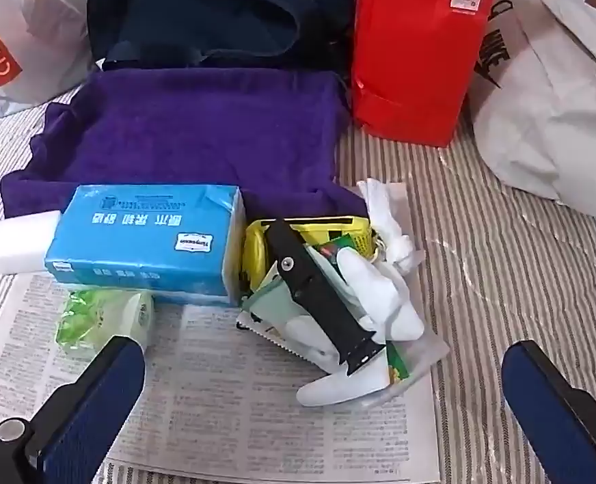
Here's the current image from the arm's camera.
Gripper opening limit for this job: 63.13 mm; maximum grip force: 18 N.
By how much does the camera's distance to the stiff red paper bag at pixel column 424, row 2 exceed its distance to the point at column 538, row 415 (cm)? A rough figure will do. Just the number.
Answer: 23
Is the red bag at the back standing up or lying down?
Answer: Standing upright
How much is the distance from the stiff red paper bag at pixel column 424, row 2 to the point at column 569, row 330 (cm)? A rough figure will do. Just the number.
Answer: 32
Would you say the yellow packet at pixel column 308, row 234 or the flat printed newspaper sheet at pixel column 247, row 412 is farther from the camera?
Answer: yellow packet
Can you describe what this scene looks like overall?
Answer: Various household items are gathered on a striped fabric surface, partly covered by a sheet of newspaper. A blue pack, a small green pack and a pile of mixed items with a black strap on top sit near a purple cloth. Several bags and a dark cloth item are at the back.
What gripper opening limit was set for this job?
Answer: The gripper opening limit is 63.13 mm.
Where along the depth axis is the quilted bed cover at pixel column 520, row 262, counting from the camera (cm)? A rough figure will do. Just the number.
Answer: 35
